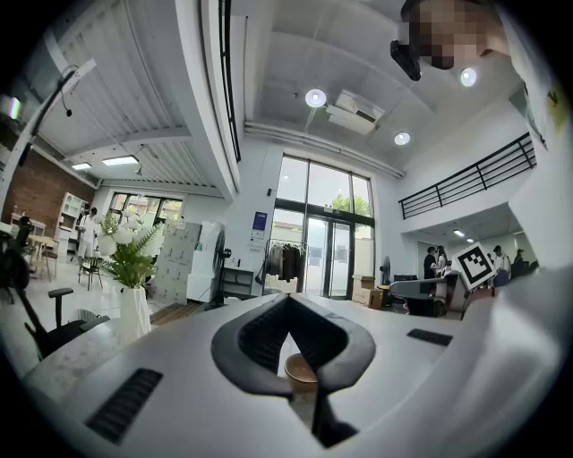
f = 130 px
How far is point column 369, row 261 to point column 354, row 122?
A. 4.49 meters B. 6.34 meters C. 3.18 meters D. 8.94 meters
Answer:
A
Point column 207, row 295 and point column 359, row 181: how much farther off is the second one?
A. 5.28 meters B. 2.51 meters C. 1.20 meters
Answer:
B
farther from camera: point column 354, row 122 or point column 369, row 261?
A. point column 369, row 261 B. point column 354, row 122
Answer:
A
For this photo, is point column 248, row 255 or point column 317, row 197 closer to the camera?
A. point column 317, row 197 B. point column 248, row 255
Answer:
B
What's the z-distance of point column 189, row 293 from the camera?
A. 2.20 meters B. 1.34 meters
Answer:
A
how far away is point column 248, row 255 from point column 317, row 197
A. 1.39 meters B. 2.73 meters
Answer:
B
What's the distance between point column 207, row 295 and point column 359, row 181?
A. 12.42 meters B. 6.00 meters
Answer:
B
